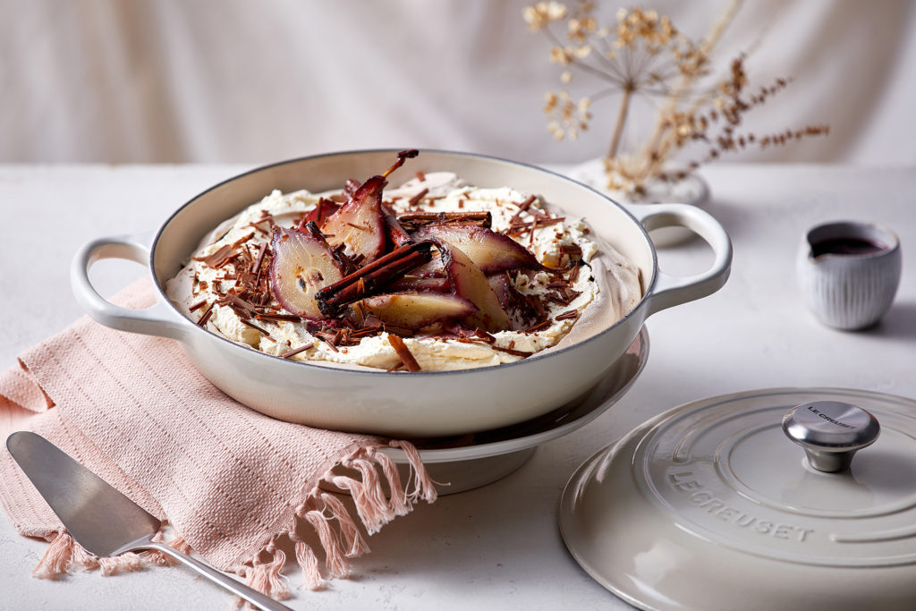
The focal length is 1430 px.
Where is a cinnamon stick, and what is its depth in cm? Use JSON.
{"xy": [373, 276], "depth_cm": 75.6}
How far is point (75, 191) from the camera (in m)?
1.195
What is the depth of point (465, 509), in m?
0.770
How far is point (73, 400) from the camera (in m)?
0.787
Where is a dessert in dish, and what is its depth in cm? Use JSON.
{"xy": [404, 275], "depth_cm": 76.7}
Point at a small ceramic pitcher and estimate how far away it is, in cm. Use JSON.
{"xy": [849, 273], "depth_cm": 93.6}
